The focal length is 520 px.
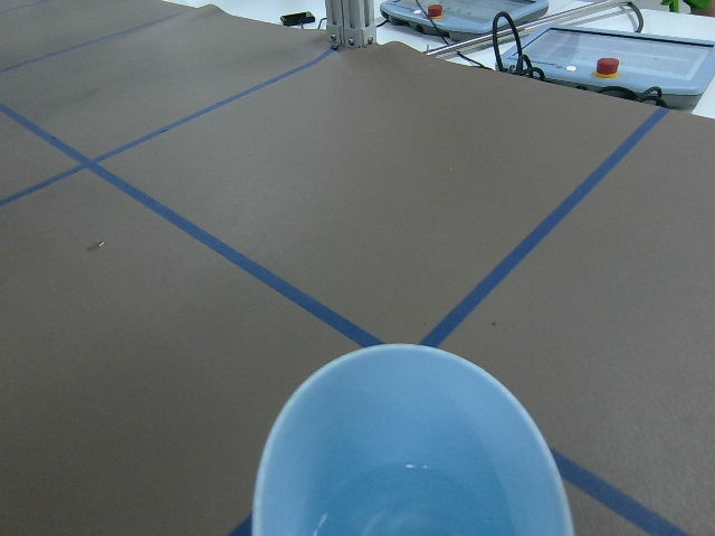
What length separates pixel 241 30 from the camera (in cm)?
79.6

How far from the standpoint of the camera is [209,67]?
0.68m

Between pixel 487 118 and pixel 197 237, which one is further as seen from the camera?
pixel 487 118

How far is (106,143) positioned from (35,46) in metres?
0.45

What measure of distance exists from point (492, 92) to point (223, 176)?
300mm

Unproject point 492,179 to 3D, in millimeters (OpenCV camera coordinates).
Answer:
(111, -72, 425)

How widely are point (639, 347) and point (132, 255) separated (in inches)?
13.56

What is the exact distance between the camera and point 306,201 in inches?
16.62

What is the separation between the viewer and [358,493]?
0.646 feet

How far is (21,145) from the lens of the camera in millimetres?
548

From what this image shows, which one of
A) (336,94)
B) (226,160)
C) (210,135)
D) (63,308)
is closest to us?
(63,308)

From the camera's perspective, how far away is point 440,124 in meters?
0.51

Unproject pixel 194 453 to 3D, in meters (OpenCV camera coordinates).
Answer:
(-0.082, 0.094, 0.258)

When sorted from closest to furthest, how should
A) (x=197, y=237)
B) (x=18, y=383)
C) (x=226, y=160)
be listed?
(x=18, y=383)
(x=197, y=237)
(x=226, y=160)

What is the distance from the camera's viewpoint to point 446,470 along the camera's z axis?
0.19 m

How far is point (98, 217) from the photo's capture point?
430 mm

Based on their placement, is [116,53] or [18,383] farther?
[116,53]

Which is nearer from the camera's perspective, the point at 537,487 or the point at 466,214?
the point at 537,487

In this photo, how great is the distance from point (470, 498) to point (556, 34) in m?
0.87

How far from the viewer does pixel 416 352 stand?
17.9cm

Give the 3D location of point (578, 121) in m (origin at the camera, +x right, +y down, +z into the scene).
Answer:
(0.209, -0.138, 0.489)

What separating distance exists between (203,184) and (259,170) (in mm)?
51

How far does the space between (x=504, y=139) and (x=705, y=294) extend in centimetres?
22.5
